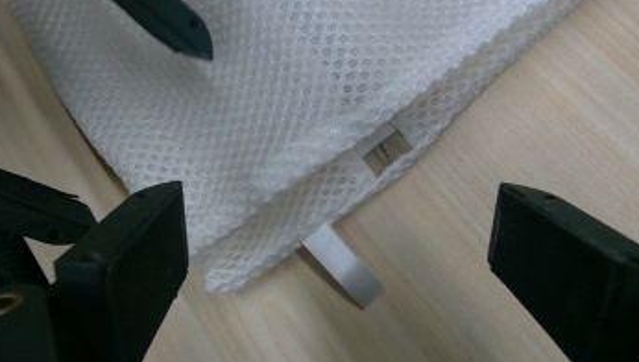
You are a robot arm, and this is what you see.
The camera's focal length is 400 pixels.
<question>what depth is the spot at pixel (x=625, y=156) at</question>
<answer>134 millimeters</answer>
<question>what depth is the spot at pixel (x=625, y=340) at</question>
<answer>66 millimeters</answer>
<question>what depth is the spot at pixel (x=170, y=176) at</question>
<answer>138 millimeters</answer>
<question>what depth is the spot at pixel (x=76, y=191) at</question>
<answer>155 millimeters</answer>
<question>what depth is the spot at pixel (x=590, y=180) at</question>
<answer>134 millimeters</answer>
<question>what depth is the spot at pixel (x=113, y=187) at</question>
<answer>153 millimeters</answer>
